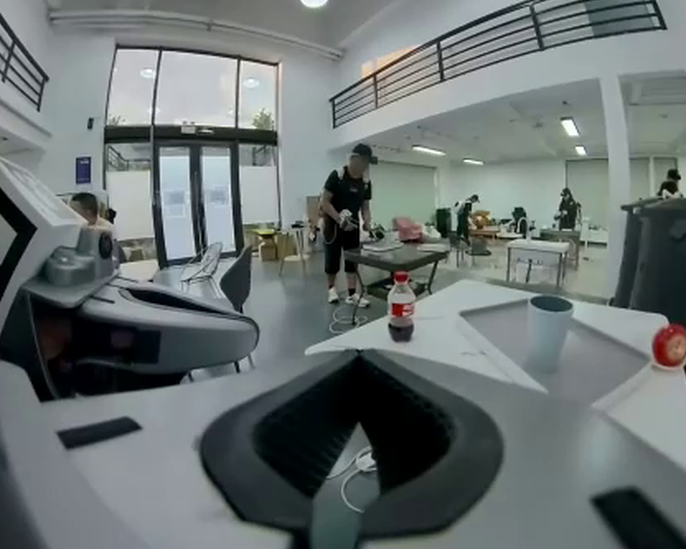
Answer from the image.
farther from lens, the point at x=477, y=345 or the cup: the point at x=477, y=345
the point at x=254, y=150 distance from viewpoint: 4.8 m
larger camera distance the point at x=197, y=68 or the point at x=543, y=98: the point at x=197, y=68
